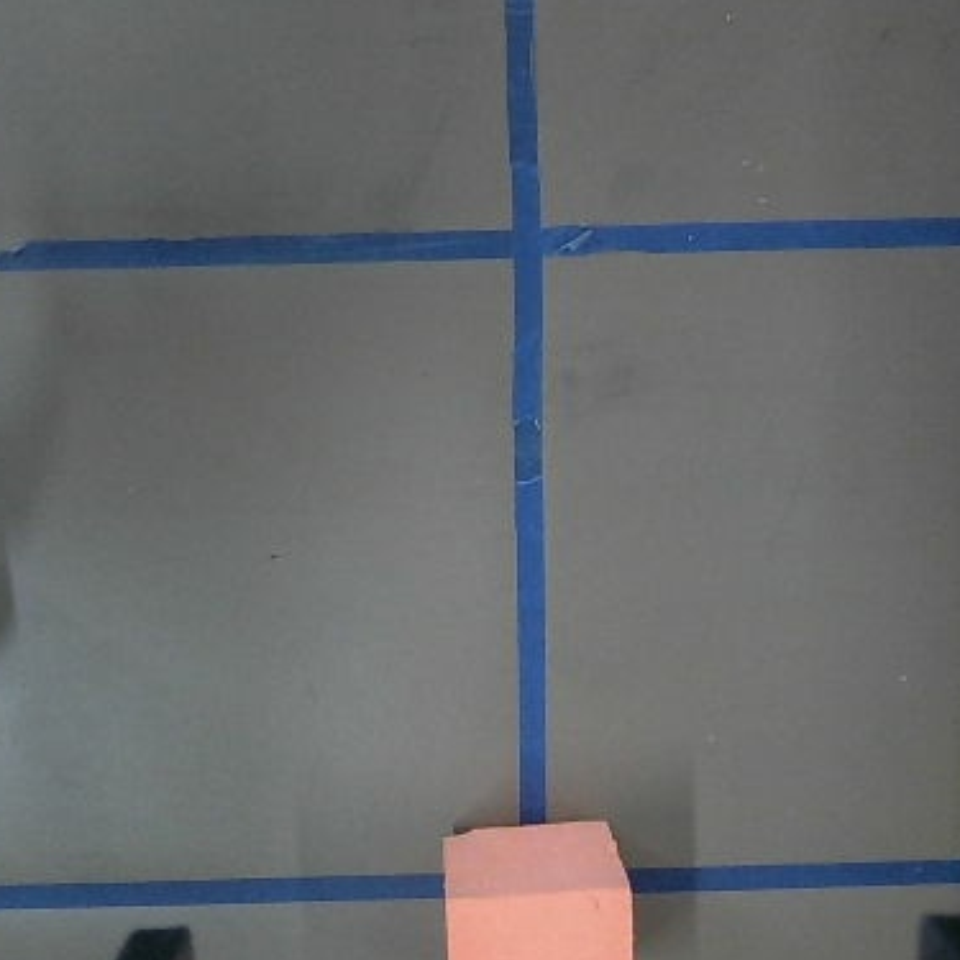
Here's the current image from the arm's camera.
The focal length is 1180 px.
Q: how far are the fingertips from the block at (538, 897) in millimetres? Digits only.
235

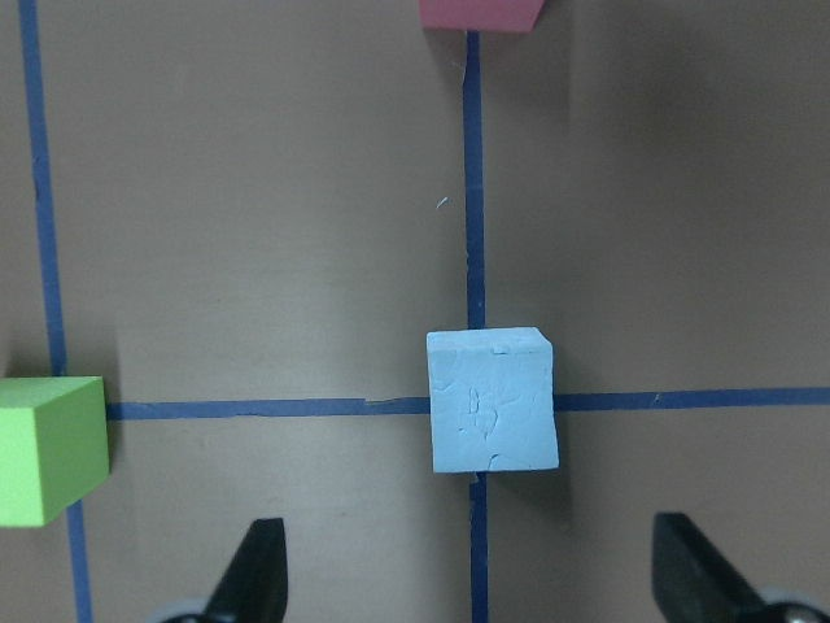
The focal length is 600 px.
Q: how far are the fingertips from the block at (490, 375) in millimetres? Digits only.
119

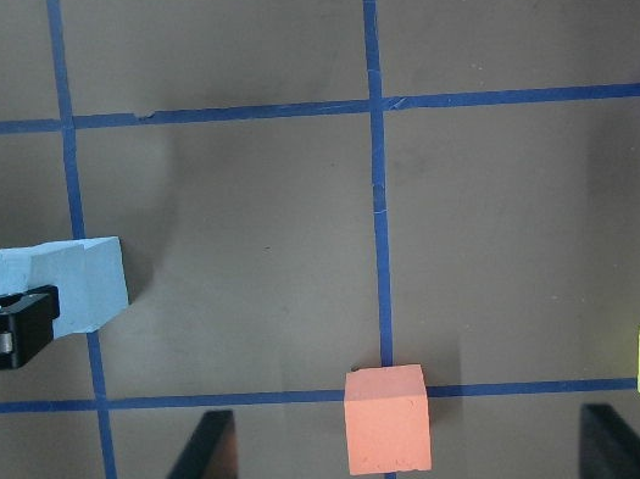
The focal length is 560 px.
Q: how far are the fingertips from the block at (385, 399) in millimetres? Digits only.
261

